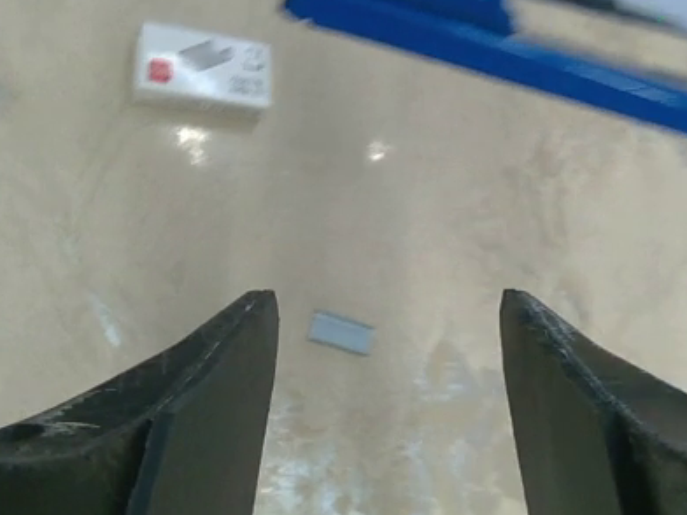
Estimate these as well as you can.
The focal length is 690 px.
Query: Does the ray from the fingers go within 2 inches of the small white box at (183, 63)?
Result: No
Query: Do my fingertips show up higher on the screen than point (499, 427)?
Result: Yes
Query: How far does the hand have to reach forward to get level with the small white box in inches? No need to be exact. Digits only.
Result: 6
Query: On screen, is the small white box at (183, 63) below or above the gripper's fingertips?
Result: Above
